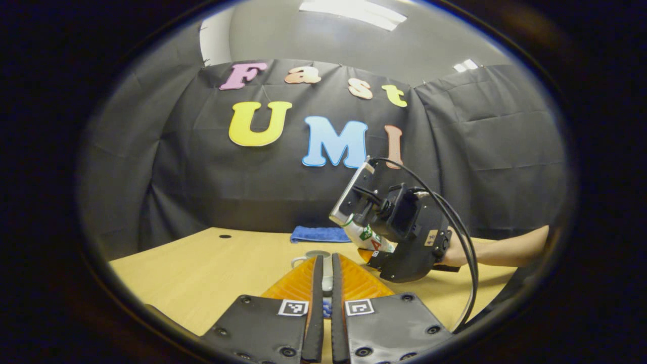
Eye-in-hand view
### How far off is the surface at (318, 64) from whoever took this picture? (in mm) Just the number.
919

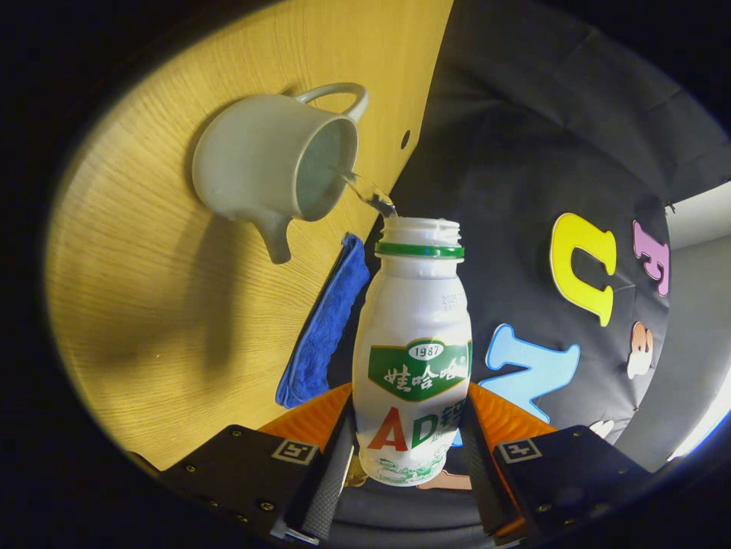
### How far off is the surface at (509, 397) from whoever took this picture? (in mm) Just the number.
379

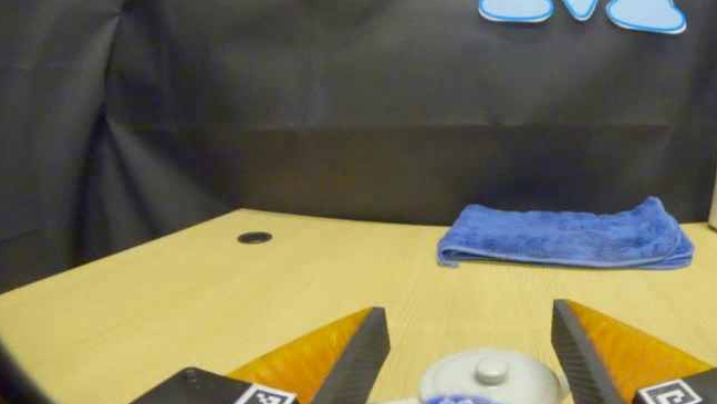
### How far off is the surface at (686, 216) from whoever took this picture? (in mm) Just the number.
434

